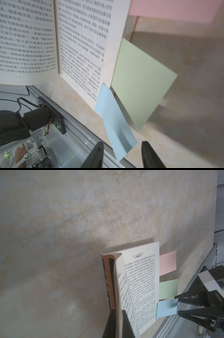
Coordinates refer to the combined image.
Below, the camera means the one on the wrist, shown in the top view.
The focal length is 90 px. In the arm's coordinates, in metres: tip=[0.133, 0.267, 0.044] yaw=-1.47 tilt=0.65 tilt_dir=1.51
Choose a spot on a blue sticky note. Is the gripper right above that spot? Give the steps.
Blue sticky note: pixel (112, 116)
Spot straight below the gripper: (138, 122)
Error right in the picture: about -0.026 m
Error up in the picture: about 0.007 m
Picture right, in the arm's axes = (cos(yaw), sin(yaw)) = (cos(-1.47), sin(-1.47)) = (0.101, -0.995)
Picture up, in the arm's axes = (-sin(yaw), cos(yaw)) = (0.995, 0.101)
Move = error right * picture right + error up * picture up = -0.026 * (0.101, -0.995) + 0.007 * (0.995, 0.101) = (0.004, 0.027) m
New position = tip + move = (0.133, 0.267) + (0.004, 0.027) = (0.137, 0.294) m
Length of the move = sqrt(0.004^2 + 0.027^2) = 0.027 m
Lined up (within 0.02 m)? 0.027 >= 0.02, so no
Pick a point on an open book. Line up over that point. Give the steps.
Open book: pixel (82, 43)
Spot straight below the gripper: (138, 122)
Error right in the picture: about -0.084 m
Error up in the picture: about 0.087 m
Picture right, in the arm's axes = (cos(yaw), sin(yaw)) = (cos(-1.47), sin(-1.47)) = (0.101, -0.995)
Picture up, in the arm's axes = (-sin(yaw), cos(yaw)) = (0.995, 0.101)
Move = error right * picture right + error up * picture up = -0.084 * (0.101, -0.995) + 0.087 * (0.995, 0.101) = (0.078, 0.092) m
New position = tip + move = (0.133, 0.267) + (0.078, 0.092) = (0.211, 0.359) m
Length of the move = sqrt(0.078^2 + 0.092^2) = 0.121 m
Lined up to begin with (within 0.02 m)? 0.121 >= 0.02, so no
